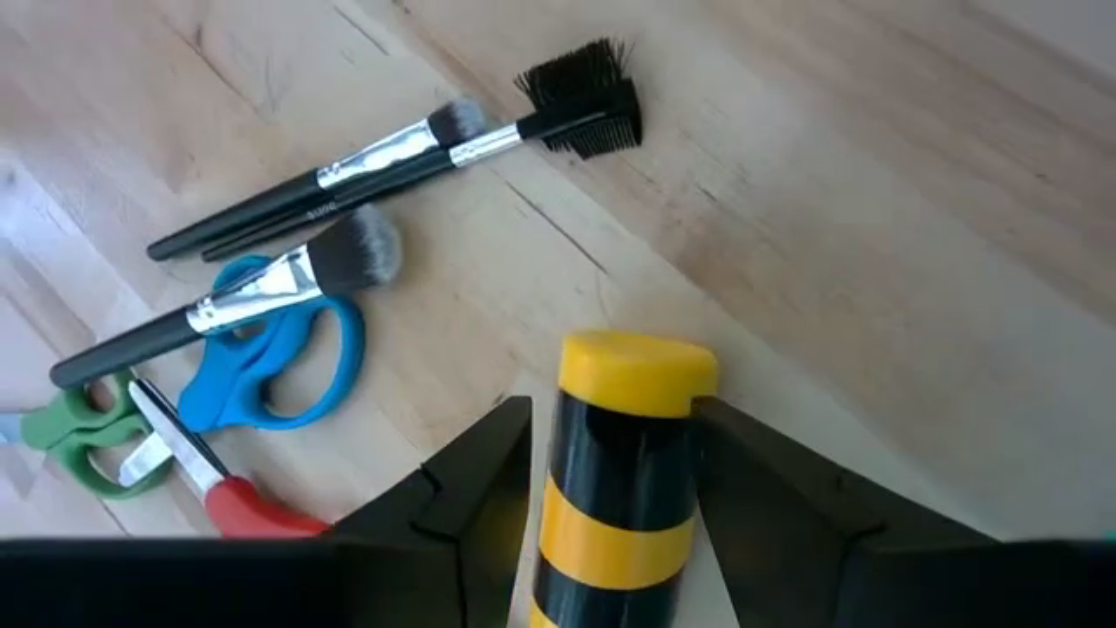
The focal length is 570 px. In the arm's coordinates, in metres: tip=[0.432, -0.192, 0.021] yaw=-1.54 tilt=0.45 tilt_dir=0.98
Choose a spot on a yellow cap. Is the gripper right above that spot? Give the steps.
Yellow cap: at (632, 377)
Spot straight below the gripper: (615, 418)
Error right in the picture ≈ 0.003 m
Error up in the picture ≈ 0.009 m
Picture right, in the arm's axes = (cos(yaw), sin(yaw)) = (cos(-1.54), sin(-1.54)) = (0.031, -1.000)
Picture up, in the arm's axes = (-sin(yaw), cos(yaw)) = (1.000, 0.031)
Move = error right × picture right + error up × picture up = 0.003 × (0.031, -1.000) + 0.009 × (1.000, 0.031) = (0.009, -0.003) m
New position = tip + move = (0.432, -0.192) + (0.009, -0.003) = (0.441, -0.195) m
Distance to move = √(0.009² + (-0.003)²) = 0.009 m
Lined up (within 0.02 m)? 0.009 < 0.02, so yes
